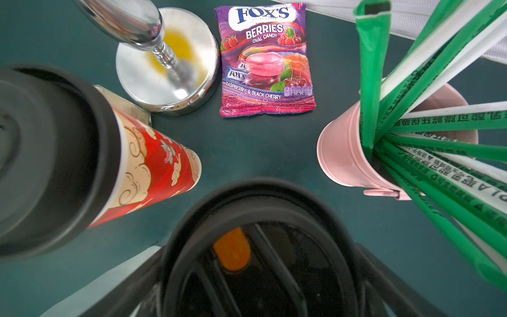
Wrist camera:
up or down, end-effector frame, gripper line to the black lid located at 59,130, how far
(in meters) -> Up by 0.063 m
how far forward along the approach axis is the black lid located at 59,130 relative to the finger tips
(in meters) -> ~0.009 m
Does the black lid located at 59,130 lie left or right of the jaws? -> Left
